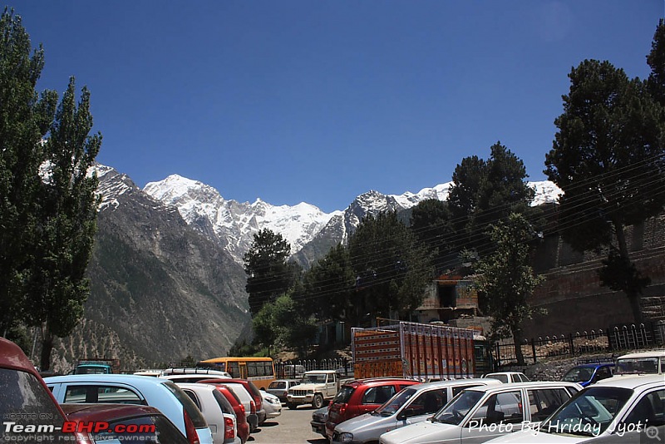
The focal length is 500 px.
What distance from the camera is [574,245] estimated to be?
32.4 metres

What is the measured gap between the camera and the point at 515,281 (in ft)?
94.2

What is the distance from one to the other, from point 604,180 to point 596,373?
18.7m

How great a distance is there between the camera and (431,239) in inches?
2953

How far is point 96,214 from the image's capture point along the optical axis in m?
28.2

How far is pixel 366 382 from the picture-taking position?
12906 millimetres

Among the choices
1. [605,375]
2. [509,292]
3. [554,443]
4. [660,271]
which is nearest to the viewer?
[554,443]

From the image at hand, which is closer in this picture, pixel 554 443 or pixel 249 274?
pixel 554 443

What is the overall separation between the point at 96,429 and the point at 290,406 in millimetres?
24082

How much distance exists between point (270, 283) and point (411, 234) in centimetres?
2394

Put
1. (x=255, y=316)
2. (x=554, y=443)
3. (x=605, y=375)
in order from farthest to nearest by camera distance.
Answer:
(x=255, y=316) > (x=605, y=375) > (x=554, y=443)

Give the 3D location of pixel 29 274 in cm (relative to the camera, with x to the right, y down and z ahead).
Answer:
(-1519, 265, 2494)

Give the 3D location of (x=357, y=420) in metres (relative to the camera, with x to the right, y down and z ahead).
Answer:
(0.53, 4.29, 10.77)

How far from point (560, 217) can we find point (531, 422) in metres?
29.3

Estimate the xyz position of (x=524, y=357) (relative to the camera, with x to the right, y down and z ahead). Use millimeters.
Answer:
(12684, 8903, 32781)

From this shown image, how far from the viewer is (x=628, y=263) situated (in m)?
30.0

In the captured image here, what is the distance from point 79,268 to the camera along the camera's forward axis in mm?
26656

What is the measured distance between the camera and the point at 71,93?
96.0 ft

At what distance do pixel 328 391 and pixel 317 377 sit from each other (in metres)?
1.15

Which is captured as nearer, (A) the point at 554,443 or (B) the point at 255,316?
(A) the point at 554,443

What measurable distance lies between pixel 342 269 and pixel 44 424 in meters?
49.5

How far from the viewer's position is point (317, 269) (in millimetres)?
54812

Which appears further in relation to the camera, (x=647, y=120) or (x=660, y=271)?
(x=660, y=271)
